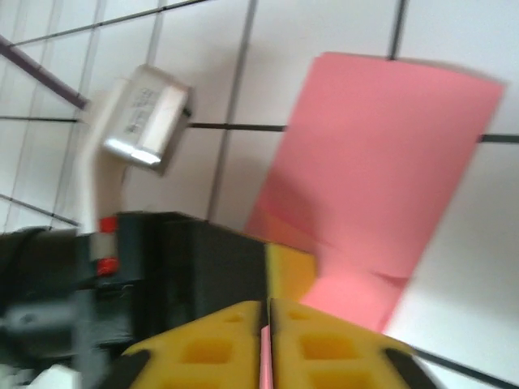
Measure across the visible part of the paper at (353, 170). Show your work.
Real span ≈ 9.3 cm
Edges: (284, 137), (442, 212)
Span in the image = sqrt((442 - 284)^2 + (212 - 137)^2) = 175 px
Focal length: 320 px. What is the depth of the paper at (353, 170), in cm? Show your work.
Depth = focal length * real span / span in the image = 320 * 9.3 / 175 = 17.0 cm
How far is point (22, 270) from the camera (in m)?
0.12
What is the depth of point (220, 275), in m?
0.14
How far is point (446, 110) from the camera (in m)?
0.15
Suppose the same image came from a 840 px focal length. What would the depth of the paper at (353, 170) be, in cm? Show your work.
Depth = focal length * real span / span in the image = 840 * 9.3 / 175 = 44.6 cm
